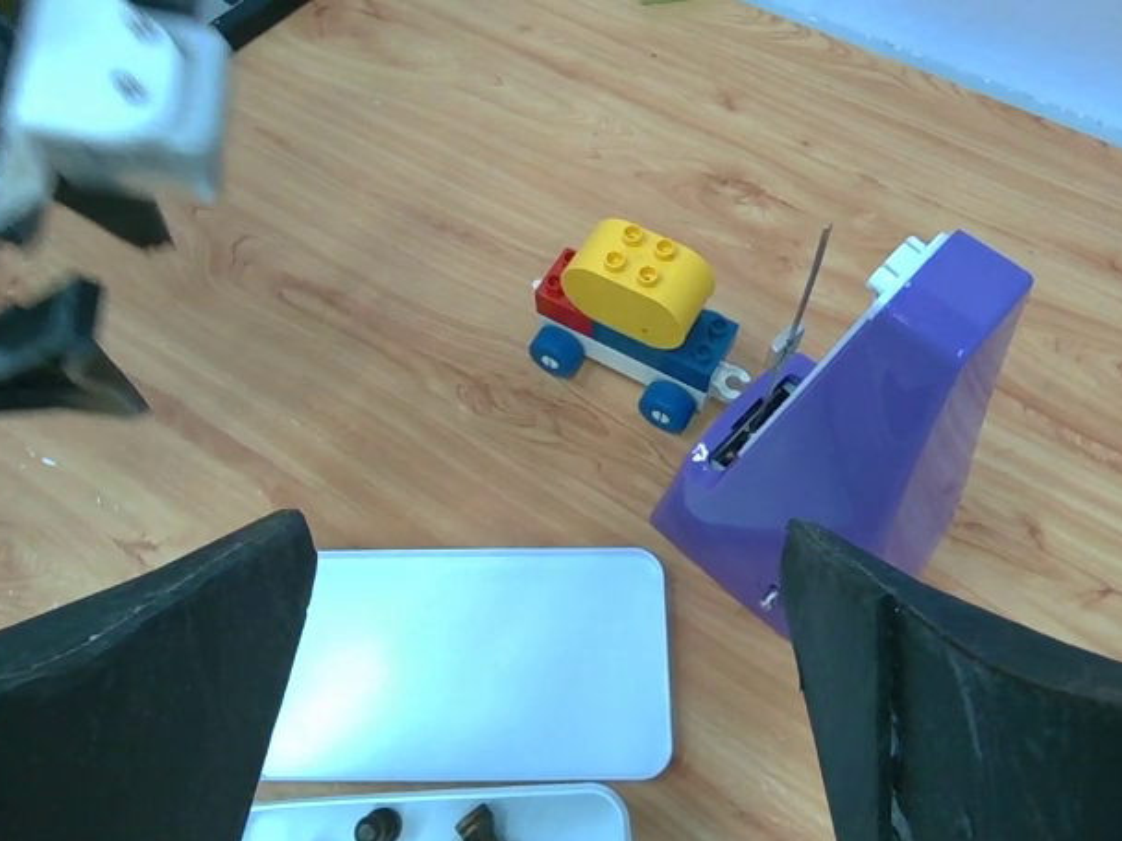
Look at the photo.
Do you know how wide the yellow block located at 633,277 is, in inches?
2.4 inches
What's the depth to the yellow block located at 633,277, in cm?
34.2 centimetres
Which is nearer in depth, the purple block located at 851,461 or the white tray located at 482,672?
the purple block
